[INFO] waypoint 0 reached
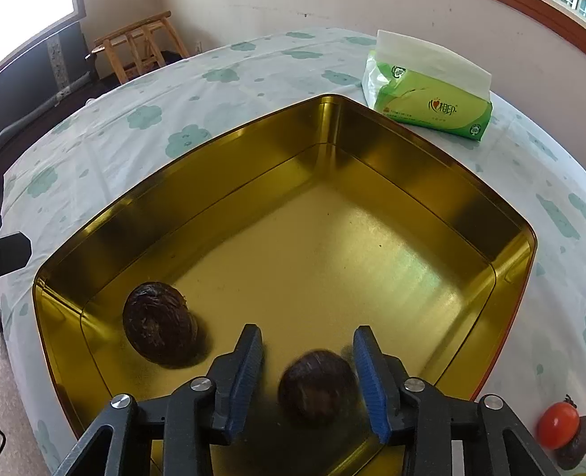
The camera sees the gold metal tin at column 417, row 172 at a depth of 17.2 centimeters.
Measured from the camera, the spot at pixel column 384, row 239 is 17.0 centimeters away.
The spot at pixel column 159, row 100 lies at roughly 29.1 centimeters from the camera.
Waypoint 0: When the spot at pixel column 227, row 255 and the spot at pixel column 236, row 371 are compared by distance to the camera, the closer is the spot at pixel column 236, row 371.
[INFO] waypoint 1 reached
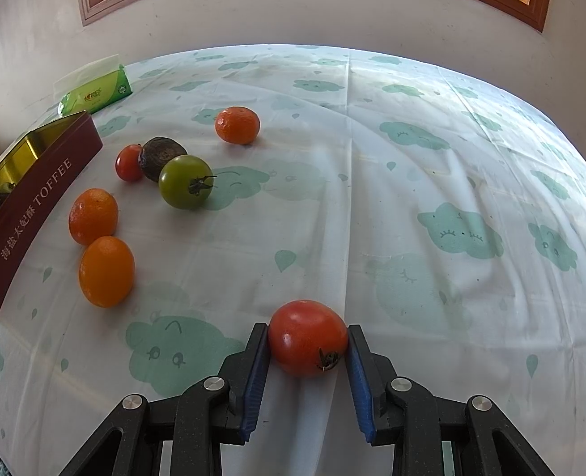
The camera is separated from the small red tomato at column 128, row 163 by 19.0 centimeters.
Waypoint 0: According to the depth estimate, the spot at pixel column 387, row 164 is 18.9 centimeters from the camera.
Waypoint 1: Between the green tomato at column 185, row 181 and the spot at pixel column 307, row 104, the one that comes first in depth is the green tomato at column 185, row 181.
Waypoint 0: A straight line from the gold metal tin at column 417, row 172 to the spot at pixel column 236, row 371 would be 16.4 centimeters long.
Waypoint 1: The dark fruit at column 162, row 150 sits 18.9 centimeters from the camera.
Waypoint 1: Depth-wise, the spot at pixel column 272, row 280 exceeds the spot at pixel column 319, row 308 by 3.5 centimeters.
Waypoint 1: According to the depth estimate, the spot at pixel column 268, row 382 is 11.1 centimeters from the camera.
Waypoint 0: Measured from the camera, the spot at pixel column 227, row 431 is 5.7 centimeters away.
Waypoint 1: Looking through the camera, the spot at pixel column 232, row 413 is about 6.8 centimeters away.
